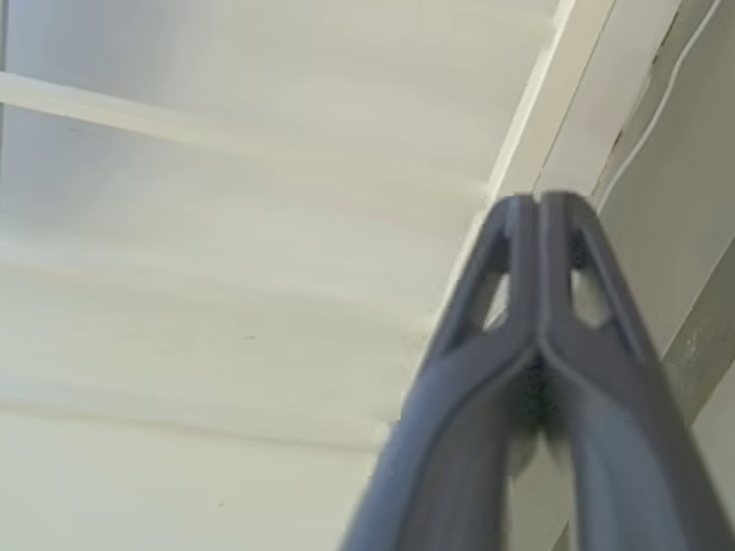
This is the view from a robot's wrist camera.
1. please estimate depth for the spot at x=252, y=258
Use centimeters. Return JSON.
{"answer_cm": 117.8}
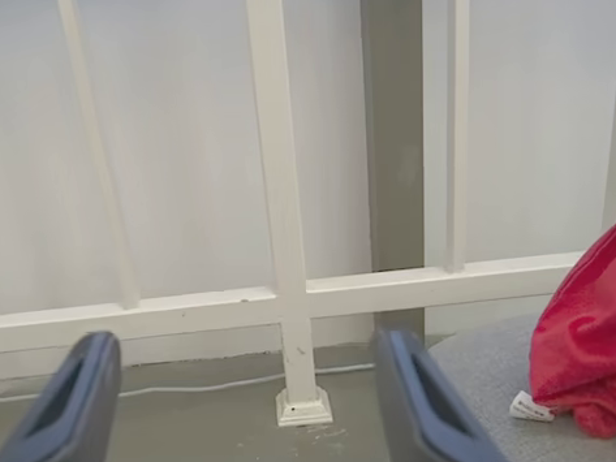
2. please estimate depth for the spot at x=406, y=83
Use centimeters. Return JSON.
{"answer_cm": 93.5}
